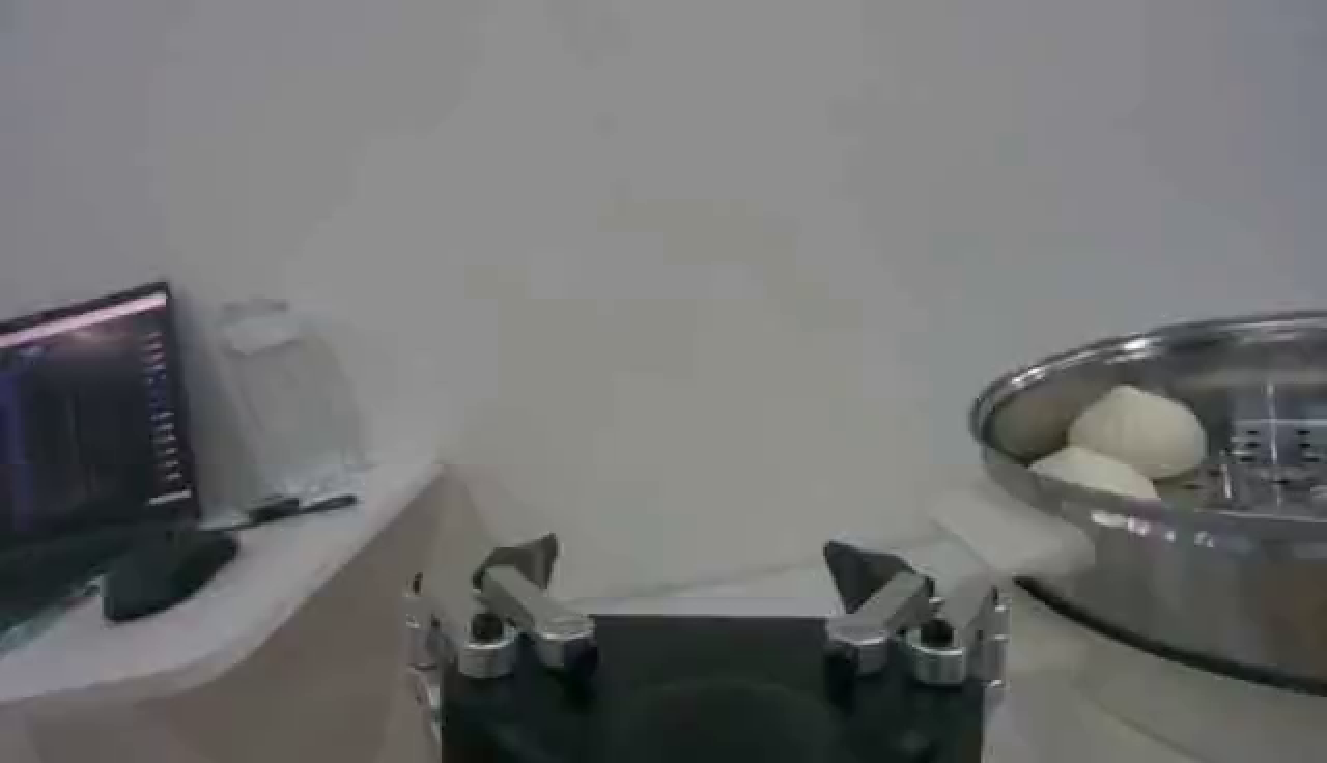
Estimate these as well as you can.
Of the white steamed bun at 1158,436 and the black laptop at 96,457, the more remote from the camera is the black laptop.
